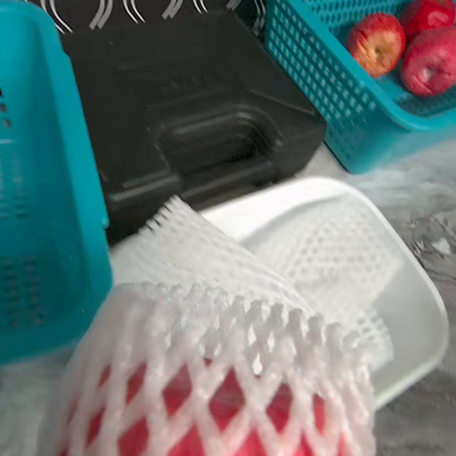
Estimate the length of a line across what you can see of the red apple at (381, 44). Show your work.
True span: about 6.5 cm
Edge pixels: (360, 21), (397, 62)
Apparent span = sqrt((397 - 360)^2 + (62 - 21)^2) = 55 px
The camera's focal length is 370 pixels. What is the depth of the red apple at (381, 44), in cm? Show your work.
Distance = focal length * true span / apparent span = 370 * 6.5 / 55 = 43.7 cm
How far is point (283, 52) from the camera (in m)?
0.424
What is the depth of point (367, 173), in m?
0.424
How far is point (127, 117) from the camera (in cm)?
30.6
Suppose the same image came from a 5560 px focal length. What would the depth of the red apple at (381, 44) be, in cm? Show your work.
Distance = focal length * true span / apparent span = 5560 * 6.5 / 55 = 657.1 cm
